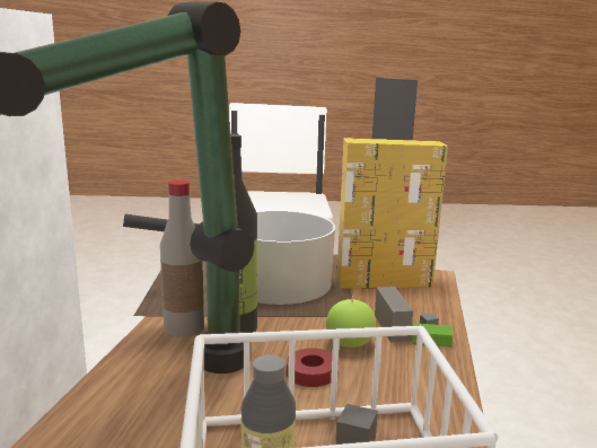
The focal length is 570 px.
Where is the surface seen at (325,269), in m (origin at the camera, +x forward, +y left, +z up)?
(1.028, -0.049, -0.081)

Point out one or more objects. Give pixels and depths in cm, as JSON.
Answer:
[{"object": "bottle", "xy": [269, 428], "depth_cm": 52.4}, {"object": "pot", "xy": [281, 261], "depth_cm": 97.5}, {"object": "block", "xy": [393, 312], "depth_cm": 85.8}]

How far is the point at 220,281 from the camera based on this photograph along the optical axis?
2.489ft

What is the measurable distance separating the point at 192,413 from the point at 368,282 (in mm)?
617

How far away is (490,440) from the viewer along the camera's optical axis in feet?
1.529

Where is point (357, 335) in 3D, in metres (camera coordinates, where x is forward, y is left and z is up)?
(0.653, -0.068, -0.129)

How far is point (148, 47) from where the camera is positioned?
2.047 ft

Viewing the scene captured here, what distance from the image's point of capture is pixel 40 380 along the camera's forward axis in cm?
124.4

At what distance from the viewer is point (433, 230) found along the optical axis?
1053 mm

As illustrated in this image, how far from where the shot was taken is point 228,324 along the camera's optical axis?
30.63 inches

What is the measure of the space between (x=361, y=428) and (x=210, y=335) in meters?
0.192

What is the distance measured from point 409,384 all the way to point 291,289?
30.3cm

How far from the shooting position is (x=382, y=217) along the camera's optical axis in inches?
40.87

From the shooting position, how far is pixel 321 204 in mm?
2472
